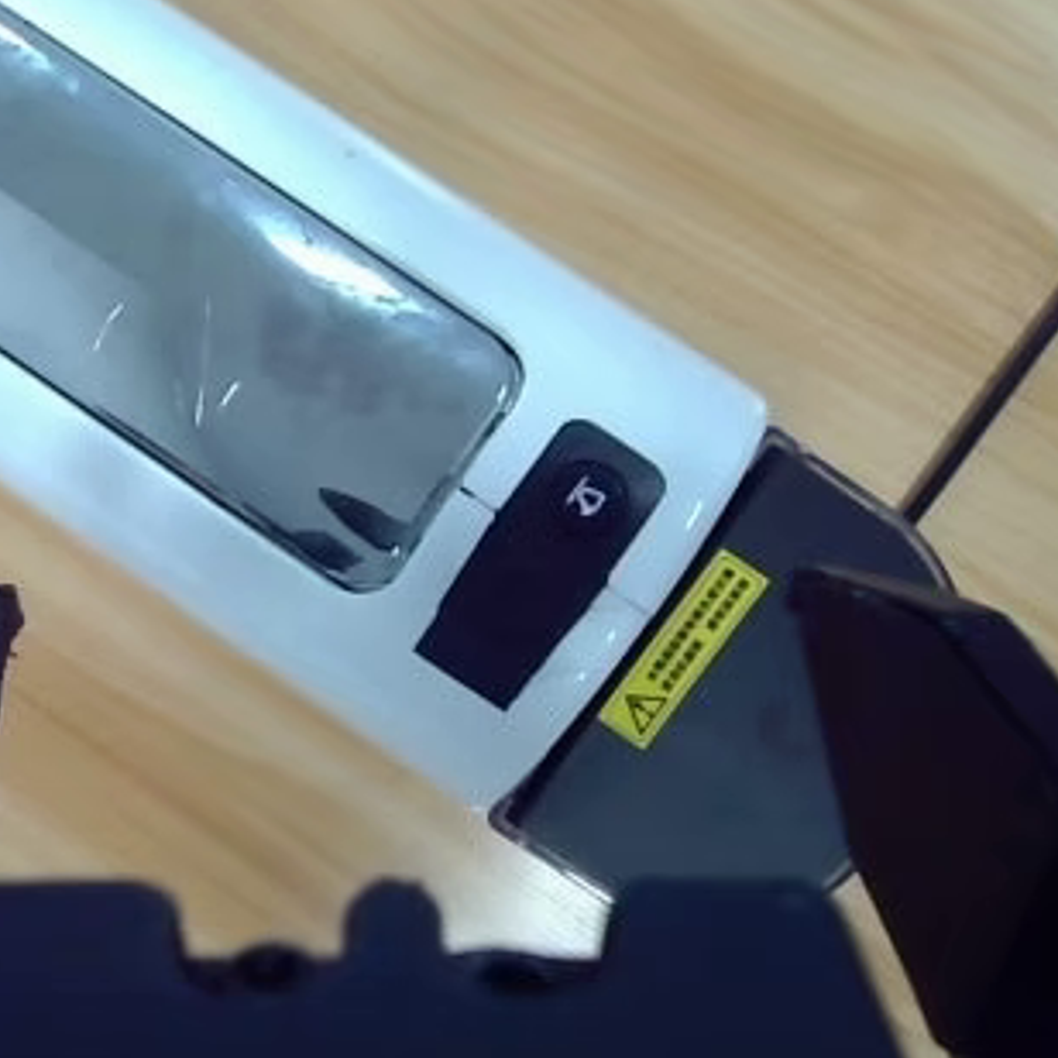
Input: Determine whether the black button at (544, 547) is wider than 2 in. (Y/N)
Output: N
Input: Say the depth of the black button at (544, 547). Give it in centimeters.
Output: 16.7
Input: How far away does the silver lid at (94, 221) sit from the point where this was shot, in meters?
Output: 0.173
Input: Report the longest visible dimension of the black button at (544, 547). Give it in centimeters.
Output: 4.7
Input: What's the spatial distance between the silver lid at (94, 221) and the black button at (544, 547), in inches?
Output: 3.7
